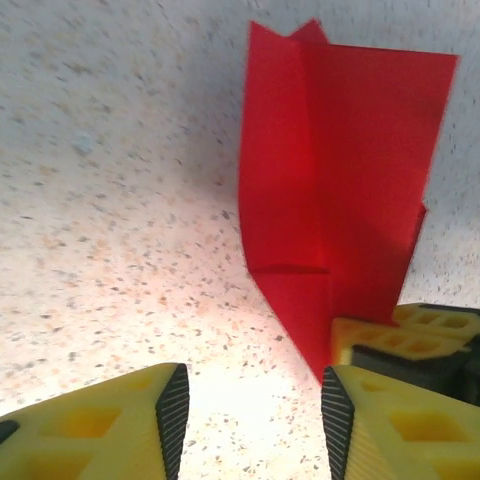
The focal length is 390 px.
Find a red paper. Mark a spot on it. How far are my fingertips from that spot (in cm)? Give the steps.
Where the fingertips would meet: at (255, 382), depth: about 9.3 cm
Red paper: at (342, 120), depth: about 15.0 cm
Forward = object depth - fingertip depth = 15.0 - 9.3 = 5.7 cm
Right of the fingertips: about 3.5 cm
Down from the fingertips: about -8.0 cm
Total distance = sqrt(forward^2 + right^2 + down^2) = sqrt(5.7^2 + 3.5^2 + (-8.0)^2) = 10.4 cm
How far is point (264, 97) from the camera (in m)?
0.151
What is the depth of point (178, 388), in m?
0.084
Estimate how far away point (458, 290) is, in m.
0.262
